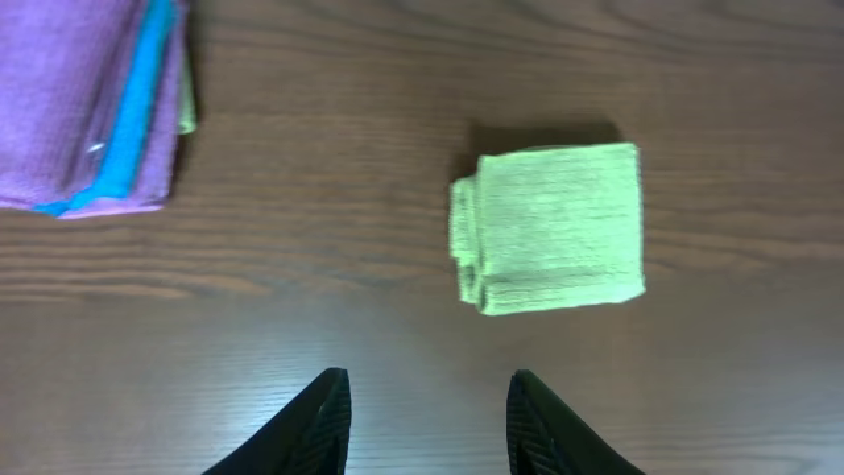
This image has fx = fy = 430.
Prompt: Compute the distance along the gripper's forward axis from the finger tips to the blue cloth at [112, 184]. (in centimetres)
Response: 18.7 cm

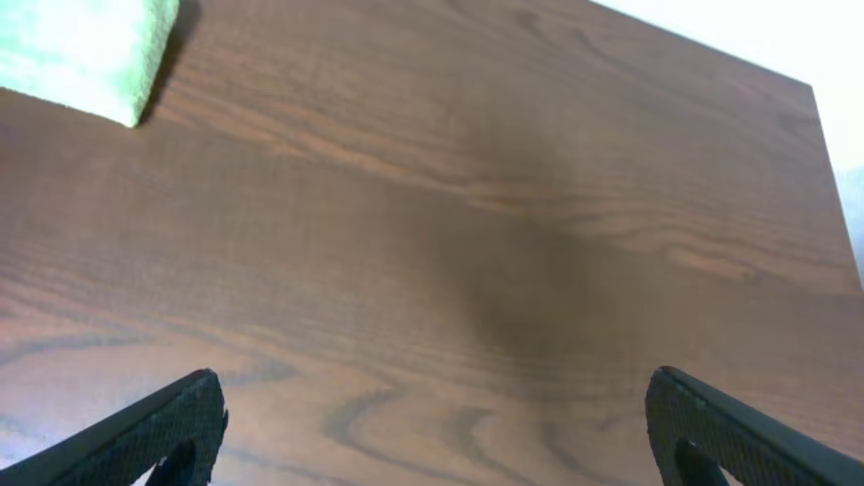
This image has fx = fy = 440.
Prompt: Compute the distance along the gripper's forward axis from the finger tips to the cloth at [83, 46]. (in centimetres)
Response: 29.3 cm

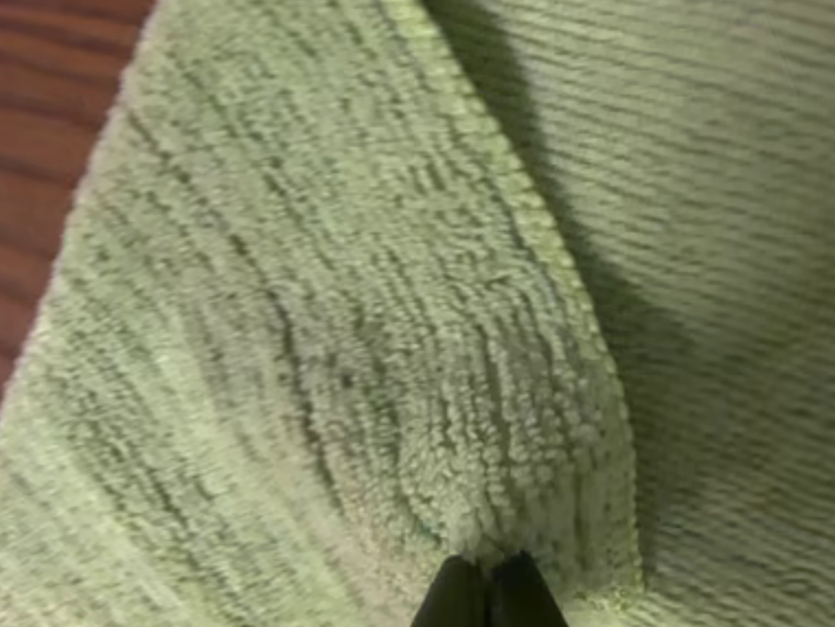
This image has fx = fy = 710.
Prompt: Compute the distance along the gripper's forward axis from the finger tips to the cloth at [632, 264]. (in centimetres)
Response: 2.3 cm

